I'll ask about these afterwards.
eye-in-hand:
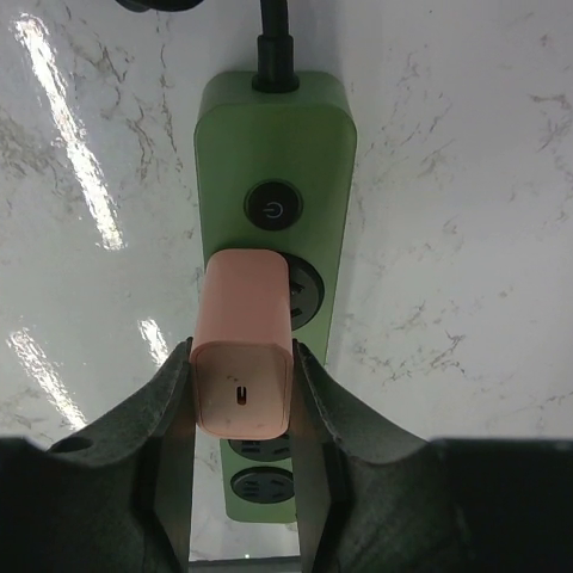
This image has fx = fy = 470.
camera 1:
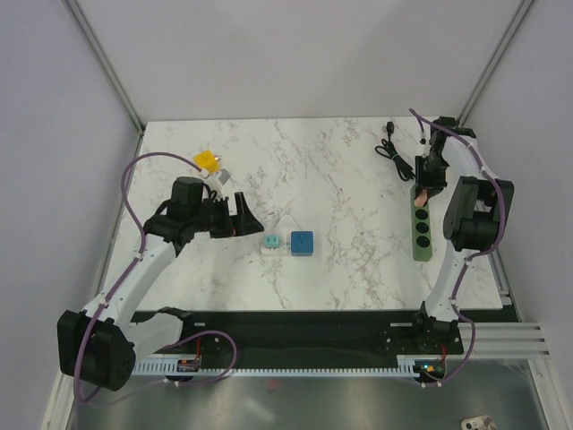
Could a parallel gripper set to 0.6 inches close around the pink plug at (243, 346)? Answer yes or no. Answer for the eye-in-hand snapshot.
No
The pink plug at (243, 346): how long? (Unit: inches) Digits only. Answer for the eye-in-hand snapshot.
2.2
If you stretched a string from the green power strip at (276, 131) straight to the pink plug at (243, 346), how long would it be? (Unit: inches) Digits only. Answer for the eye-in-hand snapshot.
2.3
